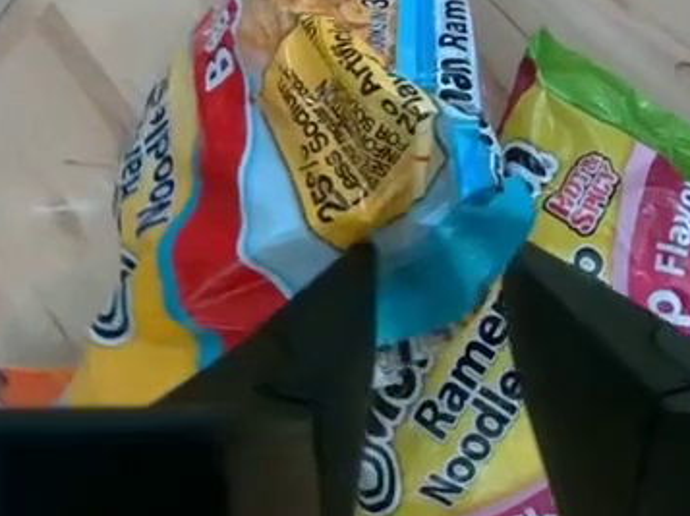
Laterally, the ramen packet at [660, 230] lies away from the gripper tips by 0.045 m to the right.
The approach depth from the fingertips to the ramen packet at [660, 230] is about 0.022 m.
